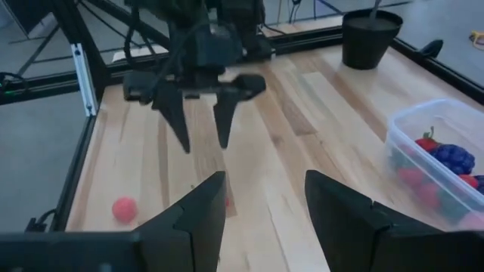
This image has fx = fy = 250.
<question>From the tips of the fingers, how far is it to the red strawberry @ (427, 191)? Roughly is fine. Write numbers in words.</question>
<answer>thirty centimetres</answer>
